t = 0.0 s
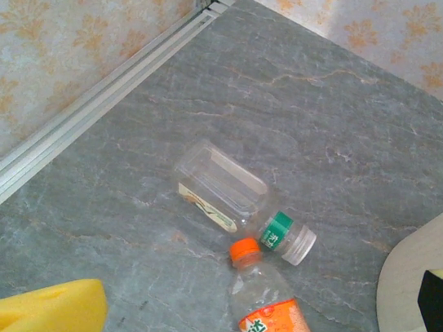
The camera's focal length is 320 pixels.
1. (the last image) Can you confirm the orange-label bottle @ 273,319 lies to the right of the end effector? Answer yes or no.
Yes.
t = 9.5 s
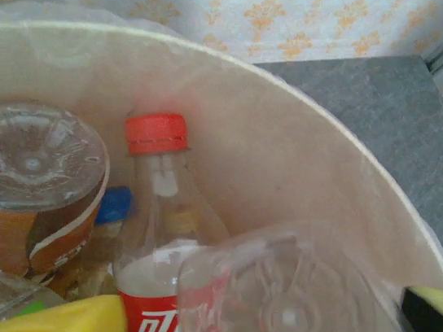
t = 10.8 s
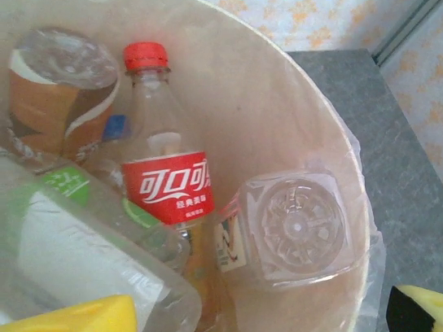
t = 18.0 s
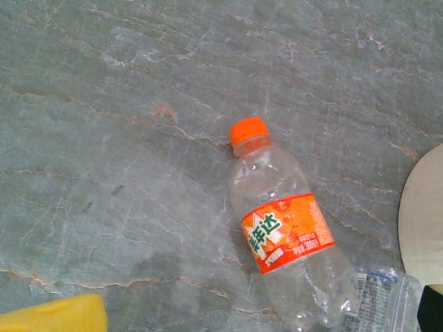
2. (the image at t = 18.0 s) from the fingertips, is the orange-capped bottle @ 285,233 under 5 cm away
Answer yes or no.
No.
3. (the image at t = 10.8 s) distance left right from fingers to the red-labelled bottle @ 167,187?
Left by 6.3 cm.
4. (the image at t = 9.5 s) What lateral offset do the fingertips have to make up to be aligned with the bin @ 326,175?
Right by 3.0 cm.
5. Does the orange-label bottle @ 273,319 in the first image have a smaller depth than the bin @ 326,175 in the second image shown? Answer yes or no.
No.
